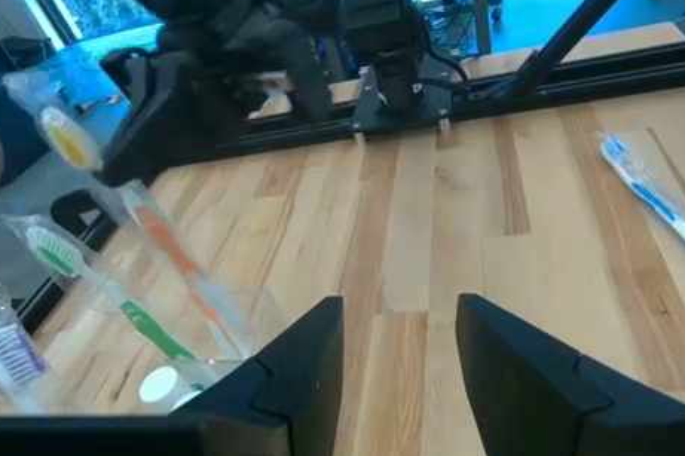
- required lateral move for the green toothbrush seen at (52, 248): left
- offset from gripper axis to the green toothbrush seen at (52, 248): left 6.7 in; down 1.6 in
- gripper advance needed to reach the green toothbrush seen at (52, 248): 5.1 in
